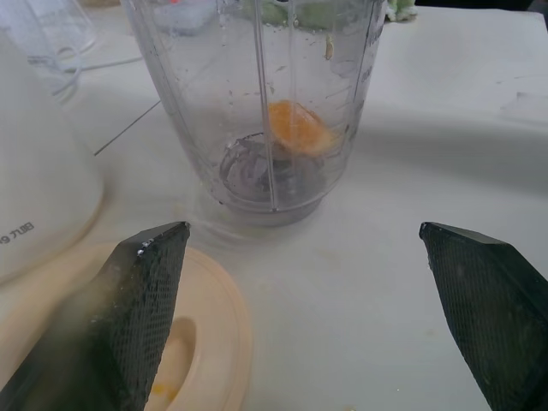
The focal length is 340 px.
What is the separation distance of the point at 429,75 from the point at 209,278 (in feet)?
1.084

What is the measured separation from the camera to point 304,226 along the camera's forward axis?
22.6cm

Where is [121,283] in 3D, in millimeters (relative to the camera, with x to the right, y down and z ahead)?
(-28, 14, 62)

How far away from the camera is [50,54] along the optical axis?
0.459 metres

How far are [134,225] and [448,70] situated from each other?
367 mm

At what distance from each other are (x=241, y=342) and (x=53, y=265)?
14.3 centimetres

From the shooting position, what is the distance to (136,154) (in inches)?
11.66

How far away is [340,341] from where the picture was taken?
6.62 inches

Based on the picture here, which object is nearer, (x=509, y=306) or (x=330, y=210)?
(x=509, y=306)

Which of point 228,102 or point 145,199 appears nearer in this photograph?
point 228,102

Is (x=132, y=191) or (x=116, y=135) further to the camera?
(x=116, y=135)

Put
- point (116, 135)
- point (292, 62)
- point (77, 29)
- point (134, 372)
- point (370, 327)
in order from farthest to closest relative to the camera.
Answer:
point (77, 29)
point (116, 135)
point (370, 327)
point (292, 62)
point (134, 372)

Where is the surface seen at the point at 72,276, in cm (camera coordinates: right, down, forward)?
(-11.7, 4.1, 19.5)

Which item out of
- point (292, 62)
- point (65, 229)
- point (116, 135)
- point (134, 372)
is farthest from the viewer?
point (116, 135)

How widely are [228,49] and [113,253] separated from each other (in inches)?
3.68

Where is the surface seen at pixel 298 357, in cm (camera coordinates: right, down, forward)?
(1.2, 7.4, 16.3)

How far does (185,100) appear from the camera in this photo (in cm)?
15.5

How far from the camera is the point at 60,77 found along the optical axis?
41.5 cm

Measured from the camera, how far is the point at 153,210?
247 mm

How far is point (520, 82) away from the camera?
351mm

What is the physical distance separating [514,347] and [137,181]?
263 mm

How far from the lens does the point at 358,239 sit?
0.215 m

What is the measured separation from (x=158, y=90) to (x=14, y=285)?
16.7cm
